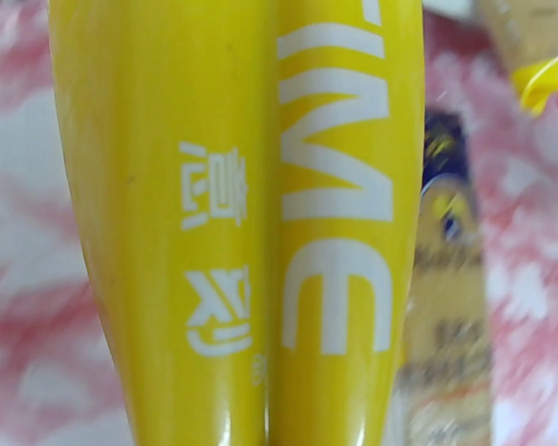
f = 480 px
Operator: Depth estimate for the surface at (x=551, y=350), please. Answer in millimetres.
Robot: 304mm
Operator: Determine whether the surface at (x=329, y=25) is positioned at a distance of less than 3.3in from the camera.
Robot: yes
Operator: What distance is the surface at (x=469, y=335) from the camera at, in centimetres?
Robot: 23.0cm
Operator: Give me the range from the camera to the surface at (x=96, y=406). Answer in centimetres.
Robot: 17.6cm
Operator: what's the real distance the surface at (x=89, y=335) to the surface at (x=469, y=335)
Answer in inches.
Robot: 7.3in
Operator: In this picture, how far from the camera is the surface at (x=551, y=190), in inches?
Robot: 13.2in
